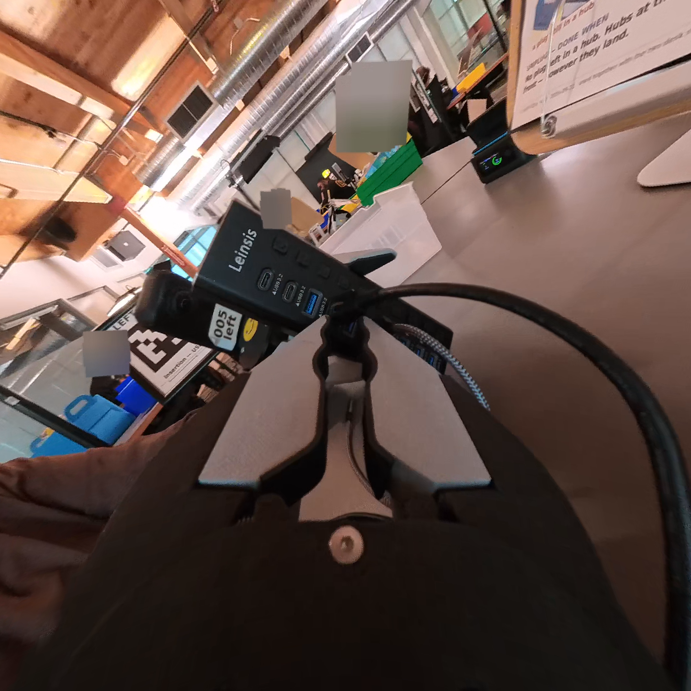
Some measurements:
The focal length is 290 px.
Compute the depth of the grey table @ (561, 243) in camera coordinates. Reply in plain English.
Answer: The photo places the grey table @ (561, 243) at a depth of 25.7 cm.
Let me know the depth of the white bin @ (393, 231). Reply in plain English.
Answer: The camera depth at the white bin @ (393, 231) is 40.1 cm.
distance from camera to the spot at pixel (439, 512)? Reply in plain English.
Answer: The estimated depth of the spot at pixel (439, 512) from the camera is 6.1 cm.
